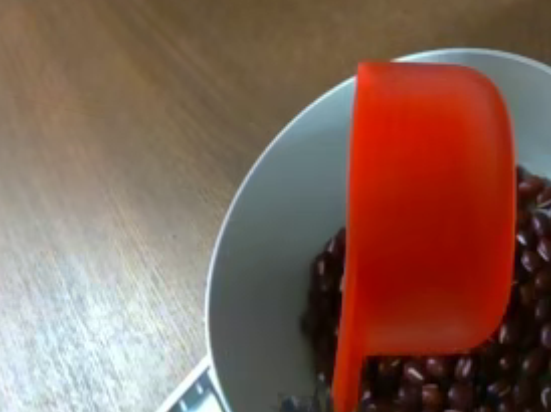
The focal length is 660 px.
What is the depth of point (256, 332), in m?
0.190
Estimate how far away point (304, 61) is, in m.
0.338
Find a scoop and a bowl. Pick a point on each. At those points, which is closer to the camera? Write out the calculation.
Scoop: at (431, 141), depth ≈ 10.5 cm
Bowl: at (284, 218), depth ≈ 20.6 cm
Comparison: 10.5 < 20.6
Closer: scoop
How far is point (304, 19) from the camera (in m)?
0.352
